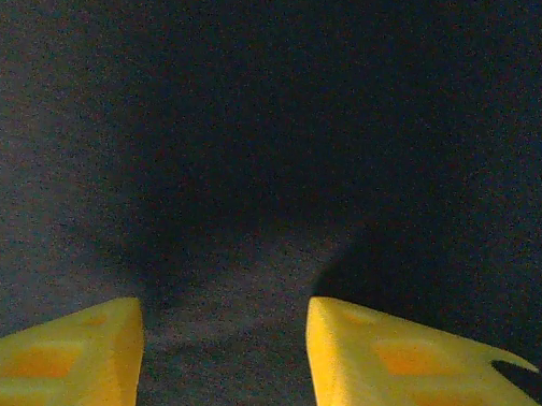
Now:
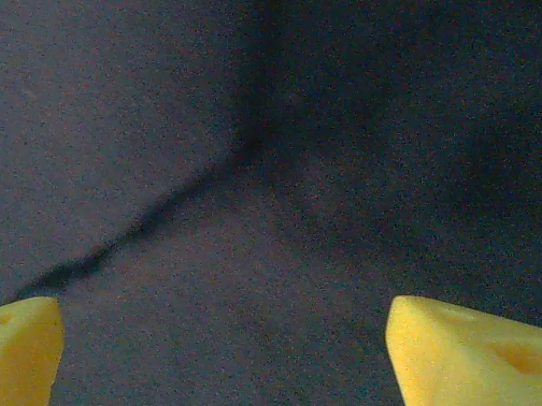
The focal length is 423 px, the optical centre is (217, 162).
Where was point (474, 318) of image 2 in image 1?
on the gripper
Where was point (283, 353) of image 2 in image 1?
out of view
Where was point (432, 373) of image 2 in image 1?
on the gripper
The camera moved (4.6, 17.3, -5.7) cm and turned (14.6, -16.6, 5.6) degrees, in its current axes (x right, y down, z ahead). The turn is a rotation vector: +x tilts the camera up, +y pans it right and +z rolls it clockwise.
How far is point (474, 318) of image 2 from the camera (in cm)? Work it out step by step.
In image 1: it moves with the camera, so can't triangulate
Depth by eye ~ 7.7 cm
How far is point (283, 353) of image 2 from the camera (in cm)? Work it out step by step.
In image 1: out of view, so can't triangulate
Depth by eye ~ 14.3 cm
